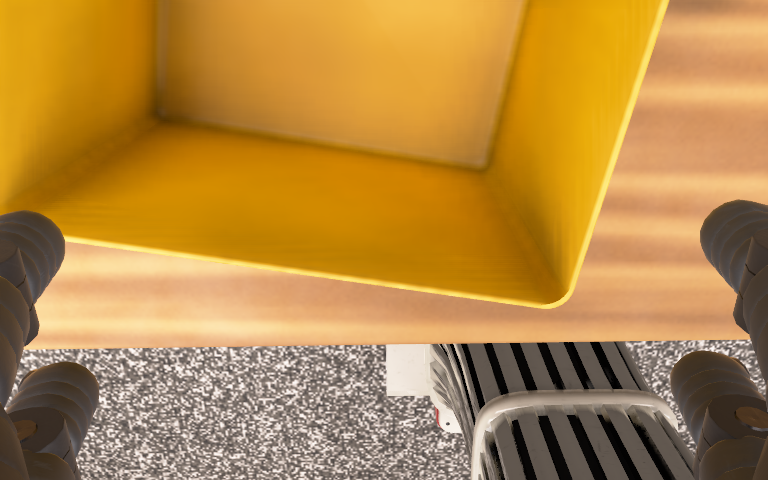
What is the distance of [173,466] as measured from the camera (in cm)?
157.7

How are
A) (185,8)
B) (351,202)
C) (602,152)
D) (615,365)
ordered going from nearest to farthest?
(602,152) < (351,202) < (185,8) < (615,365)

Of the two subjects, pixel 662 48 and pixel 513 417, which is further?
pixel 513 417

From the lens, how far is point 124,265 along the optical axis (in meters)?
0.43

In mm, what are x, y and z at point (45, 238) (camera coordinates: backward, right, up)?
(-120, -67, 0)

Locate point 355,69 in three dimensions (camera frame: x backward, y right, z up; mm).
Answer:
(-373, -17, 104)

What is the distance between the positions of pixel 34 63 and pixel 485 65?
0.800 feet

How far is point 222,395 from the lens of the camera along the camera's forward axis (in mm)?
1488

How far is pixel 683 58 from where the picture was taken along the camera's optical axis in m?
0.38

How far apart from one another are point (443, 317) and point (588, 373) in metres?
0.46

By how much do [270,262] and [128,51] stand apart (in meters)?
0.17

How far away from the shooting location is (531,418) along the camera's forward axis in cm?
74.7

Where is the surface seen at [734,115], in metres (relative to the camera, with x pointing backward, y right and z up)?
(-0.390, 0.224, 0.080)

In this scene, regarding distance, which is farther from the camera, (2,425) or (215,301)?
(215,301)

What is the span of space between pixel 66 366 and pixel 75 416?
0.048 feet

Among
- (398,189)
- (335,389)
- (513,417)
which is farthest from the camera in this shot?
(335,389)

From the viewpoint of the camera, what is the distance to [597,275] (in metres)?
0.43

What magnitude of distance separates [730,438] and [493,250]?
0.17m

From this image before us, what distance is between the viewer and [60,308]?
0.44m

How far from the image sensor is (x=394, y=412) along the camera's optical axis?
151.6cm

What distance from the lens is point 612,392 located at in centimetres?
77.9

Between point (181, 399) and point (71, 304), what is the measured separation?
1140 millimetres

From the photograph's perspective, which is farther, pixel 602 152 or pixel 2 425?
pixel 602 152
